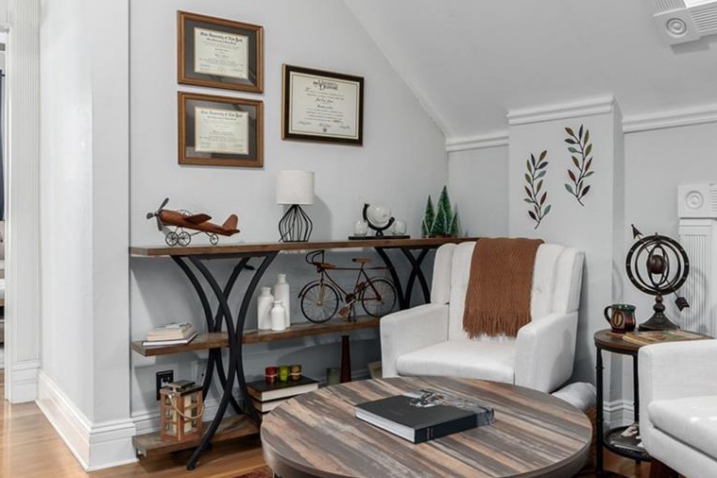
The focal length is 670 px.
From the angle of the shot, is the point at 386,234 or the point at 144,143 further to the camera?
the point at 386,234

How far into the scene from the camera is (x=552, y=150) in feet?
11.0

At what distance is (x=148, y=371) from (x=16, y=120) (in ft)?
5.61

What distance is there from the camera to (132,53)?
10.1 ft

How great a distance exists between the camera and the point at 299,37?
11.7 ft

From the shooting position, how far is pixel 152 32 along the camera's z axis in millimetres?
3121

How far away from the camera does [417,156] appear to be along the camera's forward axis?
401 centimetres

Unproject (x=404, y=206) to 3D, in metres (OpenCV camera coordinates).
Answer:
(0.29, -0.19, 3.94)

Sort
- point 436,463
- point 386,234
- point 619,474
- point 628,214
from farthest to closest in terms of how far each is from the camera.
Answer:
1. point 386,234
2. point 628,214
3. point 619,474
4. point 436,463

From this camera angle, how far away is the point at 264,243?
335 cm

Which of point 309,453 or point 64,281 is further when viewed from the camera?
point 64,281

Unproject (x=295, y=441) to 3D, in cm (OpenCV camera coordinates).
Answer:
(-15, 52, 175)

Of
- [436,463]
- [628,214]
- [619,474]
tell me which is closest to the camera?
[436,463]

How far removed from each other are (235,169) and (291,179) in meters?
0.33

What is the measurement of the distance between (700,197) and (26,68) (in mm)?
3589

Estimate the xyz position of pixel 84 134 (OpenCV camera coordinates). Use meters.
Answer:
(-1.15, -0.45, 3.04)

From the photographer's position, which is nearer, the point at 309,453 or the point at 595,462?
the point at 309,453

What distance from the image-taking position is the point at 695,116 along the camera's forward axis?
275 centimetres

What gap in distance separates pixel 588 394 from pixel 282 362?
61.9 inches

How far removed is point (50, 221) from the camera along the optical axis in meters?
3.74

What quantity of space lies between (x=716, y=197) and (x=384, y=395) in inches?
65.7

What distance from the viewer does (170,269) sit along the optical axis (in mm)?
3230

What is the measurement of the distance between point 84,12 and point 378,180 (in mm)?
1650
